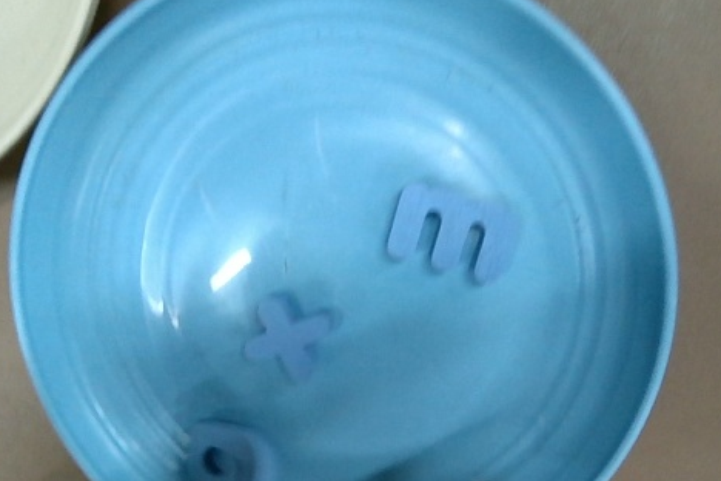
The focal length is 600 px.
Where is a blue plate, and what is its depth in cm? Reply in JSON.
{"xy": [344, 216], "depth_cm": 19.3}
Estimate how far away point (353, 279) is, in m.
0.197
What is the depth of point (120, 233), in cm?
19.7
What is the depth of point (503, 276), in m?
0.190
